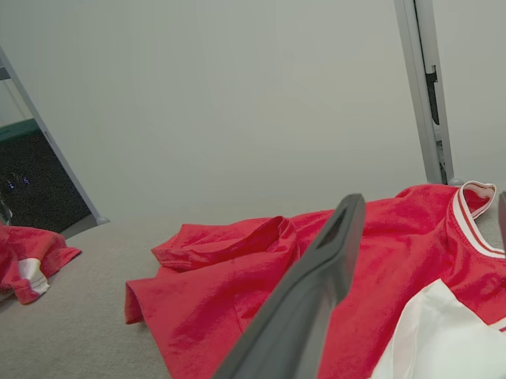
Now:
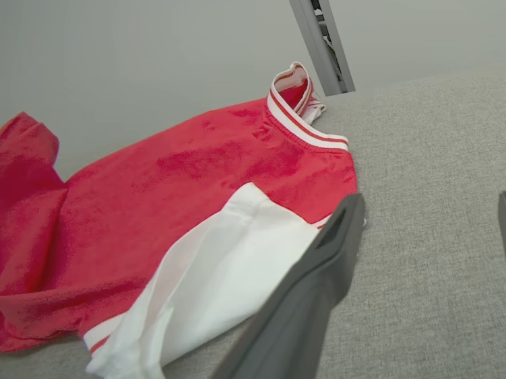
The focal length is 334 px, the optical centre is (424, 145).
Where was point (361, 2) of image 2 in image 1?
[471, 101]
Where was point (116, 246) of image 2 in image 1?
hidden
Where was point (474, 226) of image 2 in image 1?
out of view
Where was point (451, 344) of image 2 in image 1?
out of view
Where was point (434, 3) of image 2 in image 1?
out of view
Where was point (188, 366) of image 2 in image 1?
out of view
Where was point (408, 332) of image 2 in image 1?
out of view
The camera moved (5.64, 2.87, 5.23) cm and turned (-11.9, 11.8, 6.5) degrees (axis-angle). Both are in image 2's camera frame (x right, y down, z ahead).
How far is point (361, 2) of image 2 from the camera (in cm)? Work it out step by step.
Same point in image 1: (471, 101)
Lens distortion: small
Corrected for the turn = (471, 101) rotated by (11.9, -11.8, -6.5) degrees = (393, 26)
Disparity in x = 393 - 361 = 32 px
Pixels from centre = 393 - 424 = -31 px
Depth = (focal length * move right - pixels from centre * move ahead) / disparity = (334 * 5.64 - (-31) * 5.23) / 32 = (1883.76 - (-162.13)) / 32 = 2045.89 / 32 = 63.9 cm
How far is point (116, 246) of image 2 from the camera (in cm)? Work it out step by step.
Same point in image 1: hidden, so can't triangulate
Depth by eye: about 21.5 cm
